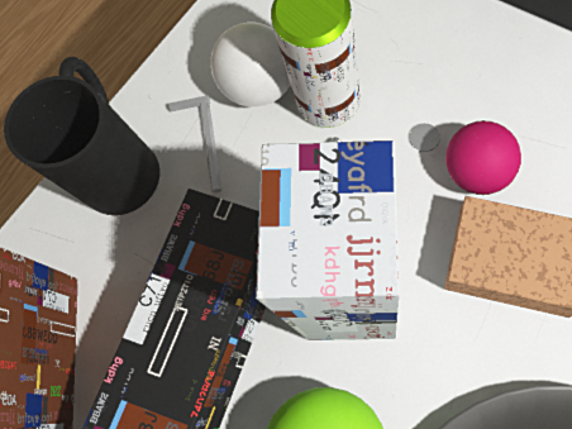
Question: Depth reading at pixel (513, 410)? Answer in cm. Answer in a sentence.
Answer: The estimated depth of pixel (513, 410) from the camera is 44 cm.

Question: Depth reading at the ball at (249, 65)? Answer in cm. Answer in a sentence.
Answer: The estimated depth of the ball at (249, 65) from the camera is 49 cm.

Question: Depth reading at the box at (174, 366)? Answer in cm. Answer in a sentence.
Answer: The estimated depth of the box at (174, 366) from the camera is 43 cm.

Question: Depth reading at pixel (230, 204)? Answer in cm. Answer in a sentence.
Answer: The estimated depth of pixel (230, 204) from the camera is 45 cm.

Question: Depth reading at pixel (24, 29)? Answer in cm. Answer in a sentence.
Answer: The estimated depth of pixel (24, 29) from the camera is 148 cm.

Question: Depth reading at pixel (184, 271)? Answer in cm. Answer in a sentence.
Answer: The estimated depth of pixel (184, 271) from the camera is 44 cm.

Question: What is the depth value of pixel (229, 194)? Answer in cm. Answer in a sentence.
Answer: Pixel (229, 194) is at a depth of 53 cm.

